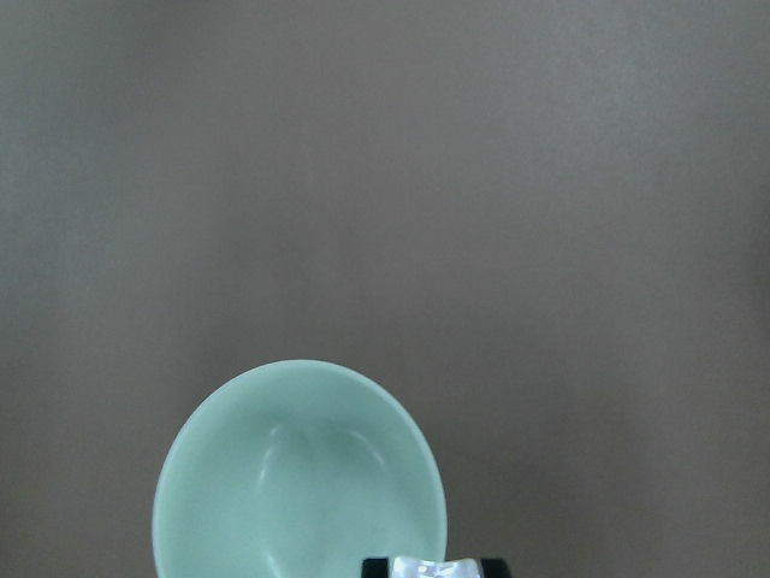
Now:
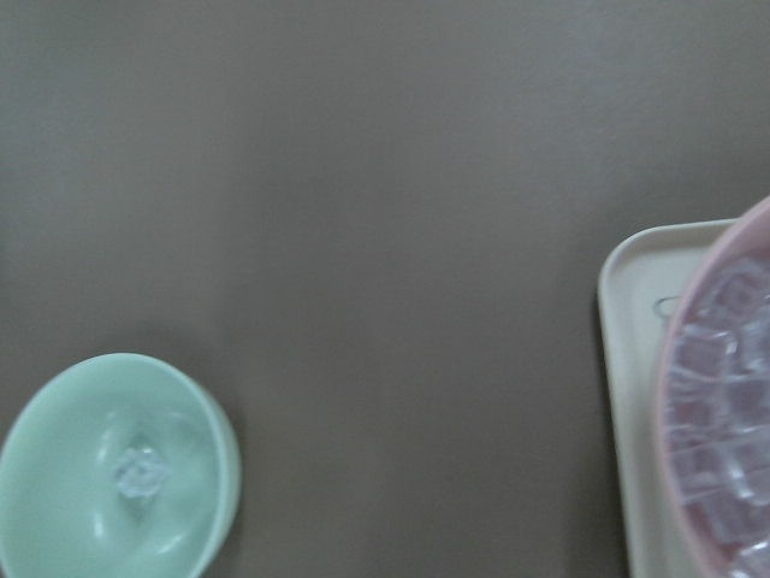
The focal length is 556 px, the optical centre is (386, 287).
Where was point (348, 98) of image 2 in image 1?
[471, 78]
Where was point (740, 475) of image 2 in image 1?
out of view
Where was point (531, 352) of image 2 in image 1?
[735, 327]
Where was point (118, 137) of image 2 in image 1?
[217, 145]
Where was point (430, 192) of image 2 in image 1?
[583, 166]
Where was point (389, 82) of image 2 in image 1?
[515, 57]
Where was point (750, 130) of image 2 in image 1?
out of view
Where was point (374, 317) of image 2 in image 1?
[542, 306]
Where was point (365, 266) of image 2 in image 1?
[521, 253]
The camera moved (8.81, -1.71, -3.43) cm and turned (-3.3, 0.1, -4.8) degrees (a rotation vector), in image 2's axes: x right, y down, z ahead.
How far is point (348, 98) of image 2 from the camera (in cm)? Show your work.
In image 1: (471, 78)
Lens distortion: small
Corrected for the turn = (471, 78) rotated by (3.3, -0.1, 4.8) degrees = (491, 49)
Parallax in x = 491 - 348 = 143 px
Pixels from centre = 491 - 386 = 105 px
Depth = (focal length × move right - pixels from centre × move ahead) / parallax = (556 × 8.81 - 105 × (-3.43)) / 143 = (4898.36 - (-360.15)) / 143 = 5258.51 / 143 = 36.8 cm
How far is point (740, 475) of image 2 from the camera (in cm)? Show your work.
In image 1: out of view, so can't triangulate
Depth ≈ 22.0 cm
